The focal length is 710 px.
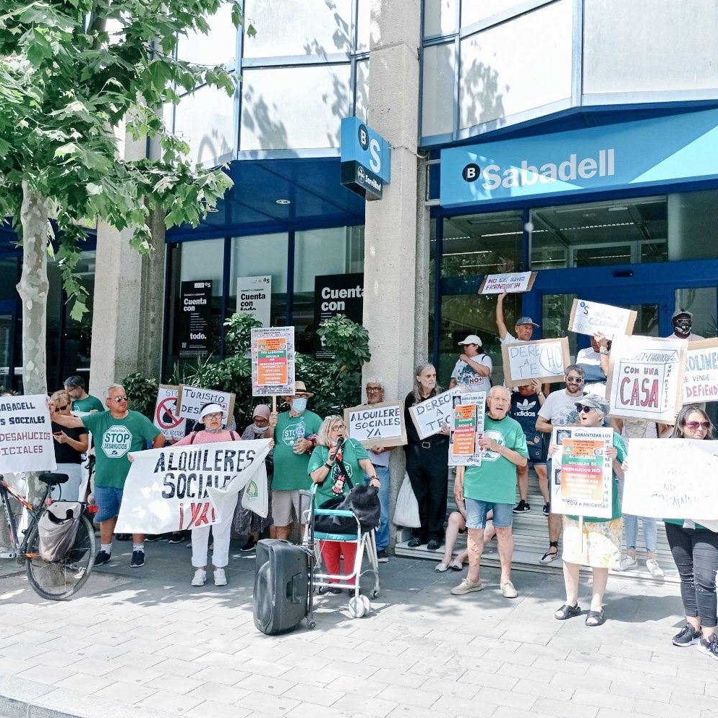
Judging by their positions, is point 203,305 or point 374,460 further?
point 203,305

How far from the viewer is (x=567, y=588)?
20.1 feet

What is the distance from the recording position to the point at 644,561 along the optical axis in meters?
7.55

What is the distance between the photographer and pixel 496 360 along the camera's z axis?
1044 centimetres

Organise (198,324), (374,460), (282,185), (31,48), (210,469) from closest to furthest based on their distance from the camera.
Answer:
(31,48) < (210,469) < (374,460) < (282,185) < (198,324)

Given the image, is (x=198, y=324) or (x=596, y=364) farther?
(x=198, y=324)

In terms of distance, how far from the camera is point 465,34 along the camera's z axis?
910cm

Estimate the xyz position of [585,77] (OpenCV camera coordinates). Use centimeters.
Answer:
(251, -312, 783)

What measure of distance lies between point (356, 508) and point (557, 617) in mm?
1951

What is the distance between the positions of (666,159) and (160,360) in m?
8.79

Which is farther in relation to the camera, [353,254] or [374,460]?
[353,254]

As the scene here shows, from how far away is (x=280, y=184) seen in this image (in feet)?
34.5

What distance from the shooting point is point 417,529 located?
29.0 ft

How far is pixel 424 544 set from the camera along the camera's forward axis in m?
8.43

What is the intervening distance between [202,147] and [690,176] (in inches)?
260

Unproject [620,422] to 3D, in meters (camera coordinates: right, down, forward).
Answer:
(2.78, 0.68, 7.52)

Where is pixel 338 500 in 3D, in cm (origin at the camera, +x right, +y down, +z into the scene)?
(-19, 133, 665)

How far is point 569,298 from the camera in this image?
402 inches

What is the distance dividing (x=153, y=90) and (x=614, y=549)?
678cm

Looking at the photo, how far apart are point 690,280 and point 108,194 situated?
7260 millimetres

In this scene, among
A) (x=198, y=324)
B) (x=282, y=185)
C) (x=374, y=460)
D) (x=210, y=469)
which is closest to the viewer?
(x=210, y=469)

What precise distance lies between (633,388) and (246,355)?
495 centimetres

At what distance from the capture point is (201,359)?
1278 cm
